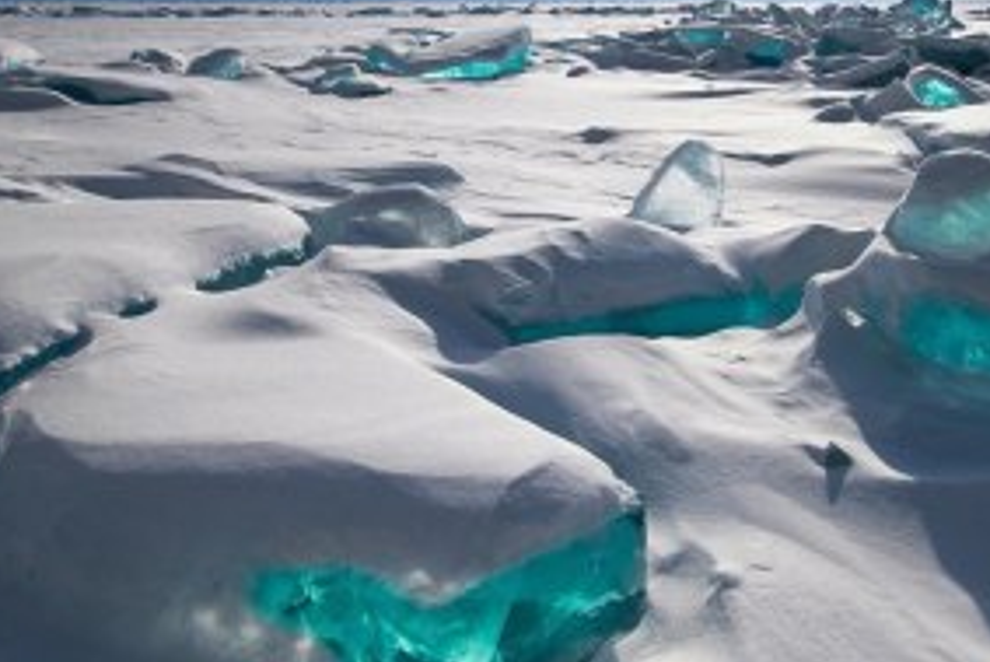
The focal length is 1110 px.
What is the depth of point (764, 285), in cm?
308.5
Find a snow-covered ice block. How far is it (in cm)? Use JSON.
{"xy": [309, 513], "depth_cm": 163.3}
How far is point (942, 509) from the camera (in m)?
2.034
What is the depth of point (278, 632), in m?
1.627
